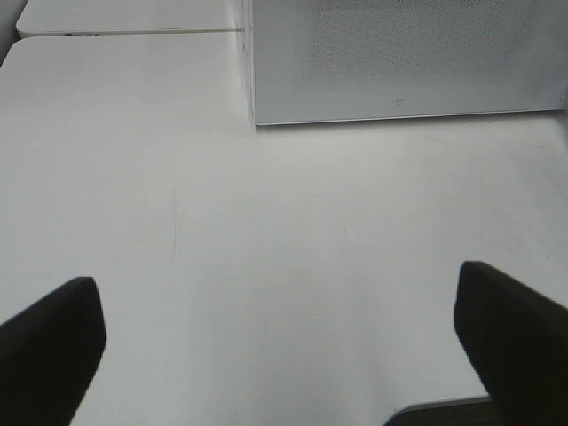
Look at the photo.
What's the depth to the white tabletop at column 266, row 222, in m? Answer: Along the camera's viewing axis, the white tabletop at column 266, row 222 is 0.444 m out.
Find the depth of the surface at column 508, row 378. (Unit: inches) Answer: From the viewpoint of this photo, the surface at column 508, row 378 is 3.9 in away.
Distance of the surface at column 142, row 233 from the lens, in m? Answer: The camera sees the surface at column 142, row 233 at a depth of 0.434 m.
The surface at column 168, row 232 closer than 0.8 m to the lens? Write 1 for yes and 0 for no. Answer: 1
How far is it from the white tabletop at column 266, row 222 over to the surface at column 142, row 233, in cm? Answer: distance from the white tabletop at column 266, row 222 to the surface at column 142, row 233 is roughly 12.3 cm
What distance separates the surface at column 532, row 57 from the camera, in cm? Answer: Looking through the camera, the surface at column 532, row 57 is about 48.1 cm away.
